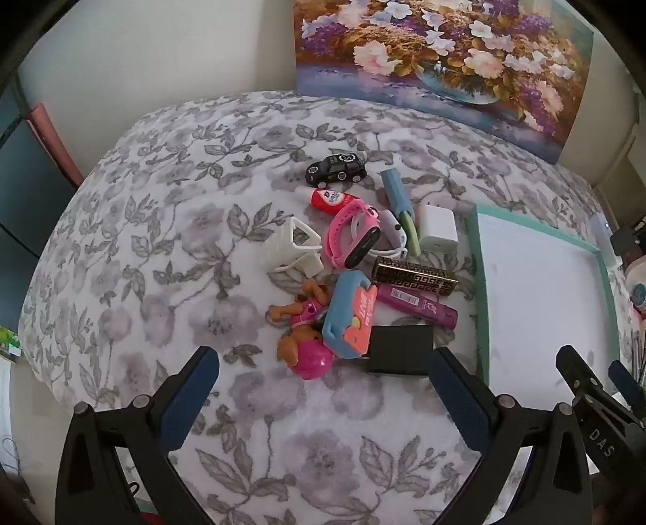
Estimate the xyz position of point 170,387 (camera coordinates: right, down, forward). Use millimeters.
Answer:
(-55, 40, 71)

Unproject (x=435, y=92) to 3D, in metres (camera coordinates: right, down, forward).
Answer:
(0.212, -0.344, 0.328)

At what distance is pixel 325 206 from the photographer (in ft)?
0.838

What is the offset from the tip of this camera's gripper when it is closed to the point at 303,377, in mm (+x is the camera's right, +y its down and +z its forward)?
(-14, 41, 46)

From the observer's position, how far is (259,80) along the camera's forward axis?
436 millimetres

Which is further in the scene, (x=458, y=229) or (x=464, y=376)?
(x=458, y=229)

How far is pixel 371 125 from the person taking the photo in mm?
341

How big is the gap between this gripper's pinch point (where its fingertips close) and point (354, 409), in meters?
0.094

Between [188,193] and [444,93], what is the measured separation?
472 millimetres

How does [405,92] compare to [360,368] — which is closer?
[360,368]

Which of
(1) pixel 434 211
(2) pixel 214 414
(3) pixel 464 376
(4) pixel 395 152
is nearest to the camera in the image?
(3) pixel 464 376

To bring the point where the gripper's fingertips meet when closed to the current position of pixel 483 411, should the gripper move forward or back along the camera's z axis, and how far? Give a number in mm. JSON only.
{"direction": "back", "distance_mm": 74}

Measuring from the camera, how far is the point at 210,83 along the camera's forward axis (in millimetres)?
437

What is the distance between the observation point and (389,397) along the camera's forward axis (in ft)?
0.608

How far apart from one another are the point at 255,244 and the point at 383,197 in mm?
155

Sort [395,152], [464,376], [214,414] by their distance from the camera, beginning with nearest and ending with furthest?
[464,376], [214,414], [395,152]

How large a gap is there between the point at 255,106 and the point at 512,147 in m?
0.526

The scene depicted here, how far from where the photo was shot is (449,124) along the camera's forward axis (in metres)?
0.353

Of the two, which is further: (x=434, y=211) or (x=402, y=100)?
(x=402, y=100)

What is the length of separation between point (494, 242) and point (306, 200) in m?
0.229

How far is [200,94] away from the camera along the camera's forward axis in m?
0.463

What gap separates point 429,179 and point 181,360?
356 mm

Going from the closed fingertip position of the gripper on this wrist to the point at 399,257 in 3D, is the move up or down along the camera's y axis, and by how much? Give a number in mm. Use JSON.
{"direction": "up", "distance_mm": 54}

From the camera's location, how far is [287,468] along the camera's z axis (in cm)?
16.0

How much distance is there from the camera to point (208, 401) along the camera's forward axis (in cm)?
18.5

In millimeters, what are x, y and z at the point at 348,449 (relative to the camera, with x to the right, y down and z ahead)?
(22, 141, 167)

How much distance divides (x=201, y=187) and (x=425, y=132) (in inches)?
14.19
